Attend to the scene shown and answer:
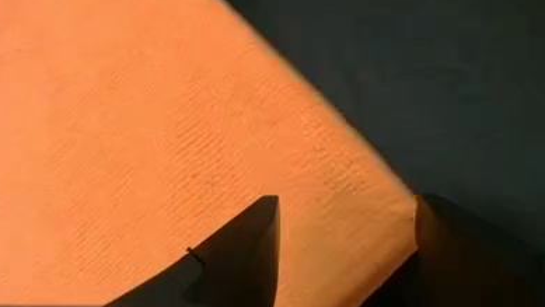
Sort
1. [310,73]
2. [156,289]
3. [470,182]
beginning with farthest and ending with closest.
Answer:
[310,73]
[470,182]
[156,289]

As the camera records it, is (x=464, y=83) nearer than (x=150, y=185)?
Yes

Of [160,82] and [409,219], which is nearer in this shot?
[409,219]

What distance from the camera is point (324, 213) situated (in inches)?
4.96

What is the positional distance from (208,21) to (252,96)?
3.4 centimetres

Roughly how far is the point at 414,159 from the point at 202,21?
8.5cm

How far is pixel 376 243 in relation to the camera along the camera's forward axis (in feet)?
0.392

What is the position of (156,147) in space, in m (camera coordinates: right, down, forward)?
(-0.038, -0.002, 0.152)

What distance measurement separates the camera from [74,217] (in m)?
0.159

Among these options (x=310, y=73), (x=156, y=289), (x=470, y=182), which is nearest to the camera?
(x=156, y=289)

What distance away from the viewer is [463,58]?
12.5cm

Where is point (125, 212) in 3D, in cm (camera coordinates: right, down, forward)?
(-4.7, 1.9, 15.2)

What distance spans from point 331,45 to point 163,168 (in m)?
0.067

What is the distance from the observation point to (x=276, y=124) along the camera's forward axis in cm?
13.7

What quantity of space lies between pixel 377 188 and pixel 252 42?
62 millimetres

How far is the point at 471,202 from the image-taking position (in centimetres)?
11.6

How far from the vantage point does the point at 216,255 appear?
74mm

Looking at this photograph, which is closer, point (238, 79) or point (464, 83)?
point (464, 83)

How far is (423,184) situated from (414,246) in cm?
1.7

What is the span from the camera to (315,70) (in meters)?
0.142

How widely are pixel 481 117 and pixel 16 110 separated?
0.167m

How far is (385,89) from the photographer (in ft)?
0.431

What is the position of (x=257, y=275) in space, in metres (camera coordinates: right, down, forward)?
(-0.002, 0.021, 0.079)
